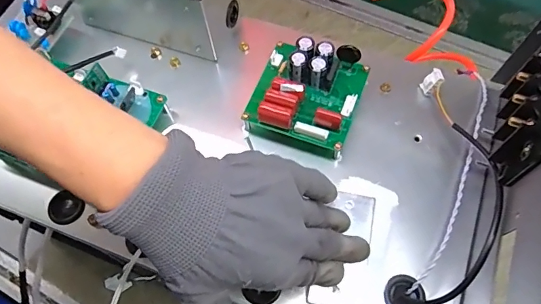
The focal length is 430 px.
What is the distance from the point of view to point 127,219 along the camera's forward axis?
211mm

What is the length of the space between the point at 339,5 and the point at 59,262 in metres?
0.61

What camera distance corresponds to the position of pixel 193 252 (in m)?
0.23

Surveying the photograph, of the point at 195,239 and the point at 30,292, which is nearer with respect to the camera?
the point at 195,239

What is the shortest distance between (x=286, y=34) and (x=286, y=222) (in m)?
0.24

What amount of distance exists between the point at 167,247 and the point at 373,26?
62.8cm

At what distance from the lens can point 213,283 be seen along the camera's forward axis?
241mm

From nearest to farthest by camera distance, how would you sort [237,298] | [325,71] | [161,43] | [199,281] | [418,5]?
[199,281]
[237,298]
[325,71]
[161,43]
[418,5]

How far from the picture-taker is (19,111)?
20.9 cm

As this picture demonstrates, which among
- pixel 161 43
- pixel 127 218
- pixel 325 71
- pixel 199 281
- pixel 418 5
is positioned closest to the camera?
pixel 127 218

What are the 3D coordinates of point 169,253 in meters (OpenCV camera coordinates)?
(-0.053, 0.053, 0.225)

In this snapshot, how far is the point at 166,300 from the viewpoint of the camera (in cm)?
56.4

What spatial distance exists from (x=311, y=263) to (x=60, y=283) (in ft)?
1.41

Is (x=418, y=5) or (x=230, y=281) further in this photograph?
(x=418, y=5)

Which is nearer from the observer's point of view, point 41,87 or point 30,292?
point 41,87

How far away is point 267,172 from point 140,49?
0.24m

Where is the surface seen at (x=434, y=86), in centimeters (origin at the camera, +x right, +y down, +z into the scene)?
(14.3, -5.7, 37.2)

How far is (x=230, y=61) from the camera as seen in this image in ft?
1.38

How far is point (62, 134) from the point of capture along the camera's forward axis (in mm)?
214

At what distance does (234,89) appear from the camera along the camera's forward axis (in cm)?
42.3

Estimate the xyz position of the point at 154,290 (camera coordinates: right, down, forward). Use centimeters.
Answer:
(-15.7, 18.7, 57.6)

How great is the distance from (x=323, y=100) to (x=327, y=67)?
0.092 feet

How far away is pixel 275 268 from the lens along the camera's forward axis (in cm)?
24.5
